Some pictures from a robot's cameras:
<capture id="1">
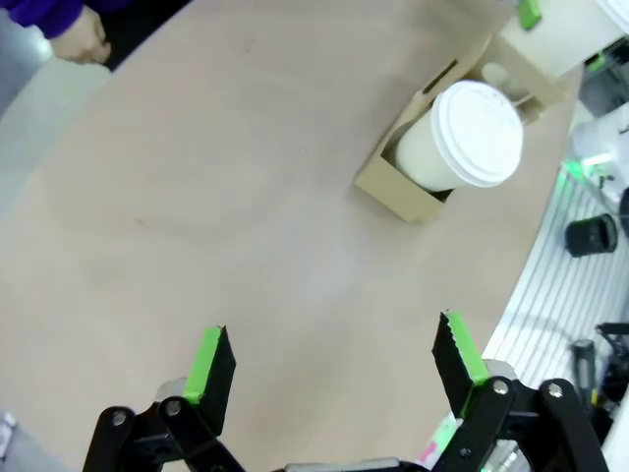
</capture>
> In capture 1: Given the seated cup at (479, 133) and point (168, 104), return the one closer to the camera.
the seated cup at (479, 133)
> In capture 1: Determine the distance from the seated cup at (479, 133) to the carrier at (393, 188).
12.4 cm
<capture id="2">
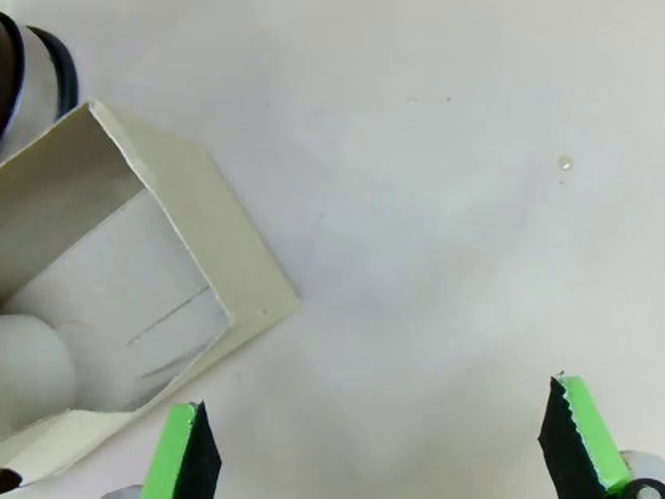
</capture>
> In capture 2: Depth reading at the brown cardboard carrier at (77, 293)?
26.2 cm
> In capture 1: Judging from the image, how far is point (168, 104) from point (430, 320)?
41.7 cm
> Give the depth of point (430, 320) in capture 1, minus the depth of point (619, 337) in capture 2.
19.0 cm
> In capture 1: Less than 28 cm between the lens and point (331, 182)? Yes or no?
no
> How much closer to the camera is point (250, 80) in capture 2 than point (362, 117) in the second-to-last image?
17.5 cm
